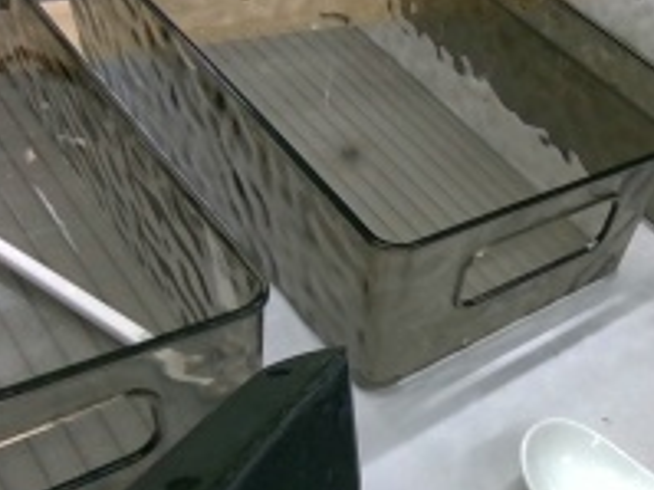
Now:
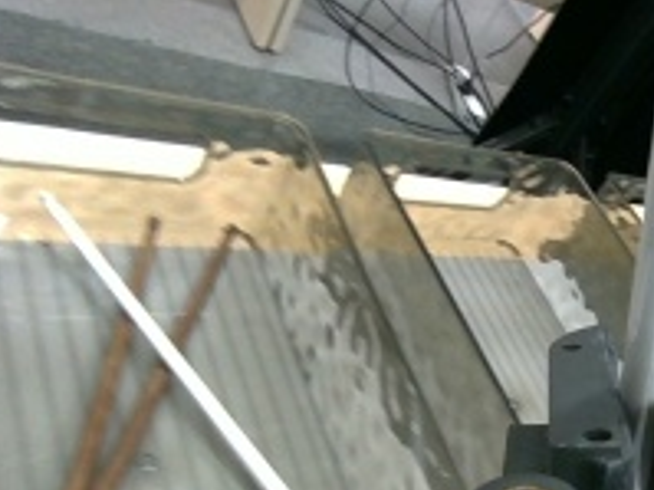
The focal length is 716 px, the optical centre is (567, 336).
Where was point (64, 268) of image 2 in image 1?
out of view
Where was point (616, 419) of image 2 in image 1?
on the gripper
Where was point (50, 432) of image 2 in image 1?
out of view
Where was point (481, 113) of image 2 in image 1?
out of view
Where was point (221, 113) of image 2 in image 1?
out of view
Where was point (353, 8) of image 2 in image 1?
out of view
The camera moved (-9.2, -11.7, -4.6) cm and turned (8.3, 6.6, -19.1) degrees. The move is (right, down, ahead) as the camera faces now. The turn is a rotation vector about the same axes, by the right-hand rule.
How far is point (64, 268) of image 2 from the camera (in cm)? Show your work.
Same point in image 1: out of view, so can't triangulate
Estimated depth ≈ 29.7 cm
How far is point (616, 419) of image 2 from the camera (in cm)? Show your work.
Same point in image 1: it moves with the camera, so can't triangulate
Estimated depth ≈ 8.7 cm
